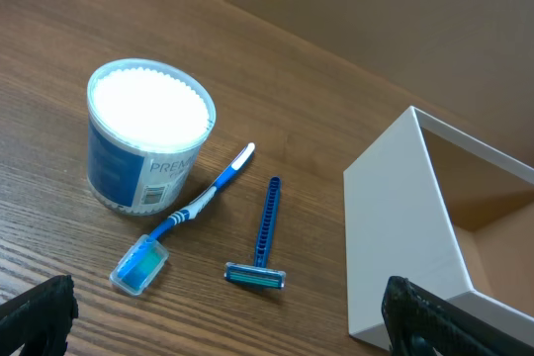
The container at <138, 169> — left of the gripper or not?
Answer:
Yes
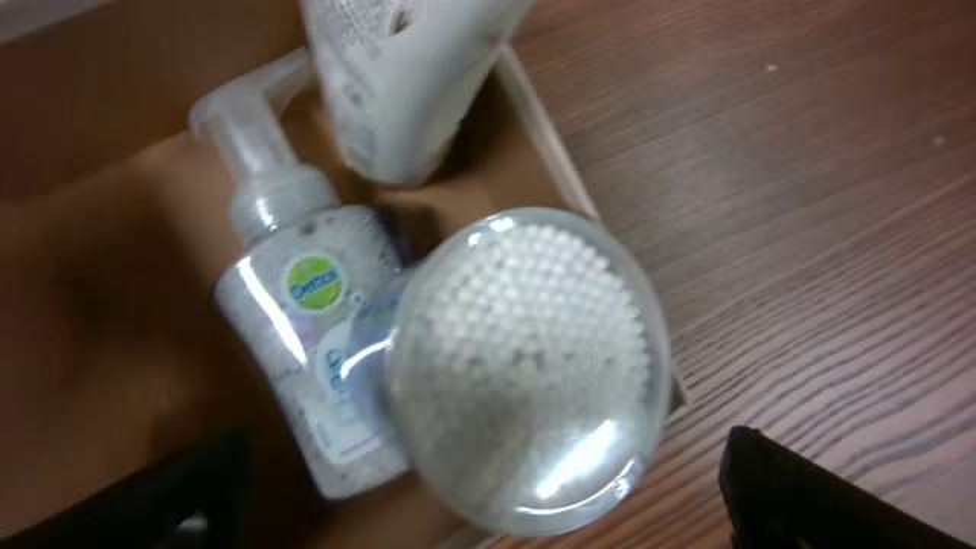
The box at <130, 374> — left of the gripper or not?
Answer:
Yes
